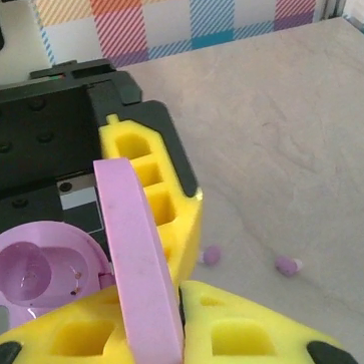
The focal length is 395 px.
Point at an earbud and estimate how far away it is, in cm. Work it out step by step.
Location: (286, 264)
Edges: (275, 263), (300, 270)
Size in pixels = sqrt((300 - 275)^2 + (270 - 263)^2) = 26 px
True size: about 2.6 cm
Depth = focal length * true size / size in pixels = 395 * 2.6 / 26 = 39.5 cm
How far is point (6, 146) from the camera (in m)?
0.149
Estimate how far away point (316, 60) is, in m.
0.655
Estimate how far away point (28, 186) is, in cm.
16.3
